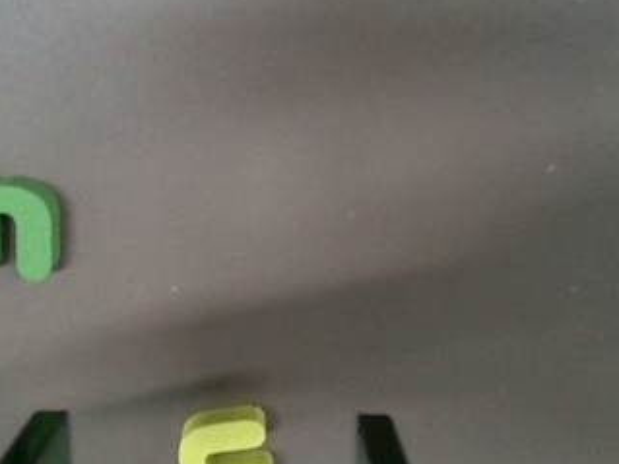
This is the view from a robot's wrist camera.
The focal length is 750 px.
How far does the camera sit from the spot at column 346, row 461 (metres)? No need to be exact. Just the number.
0.22
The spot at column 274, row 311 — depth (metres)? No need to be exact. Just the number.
0.20
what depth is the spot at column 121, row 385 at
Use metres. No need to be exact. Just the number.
0.20
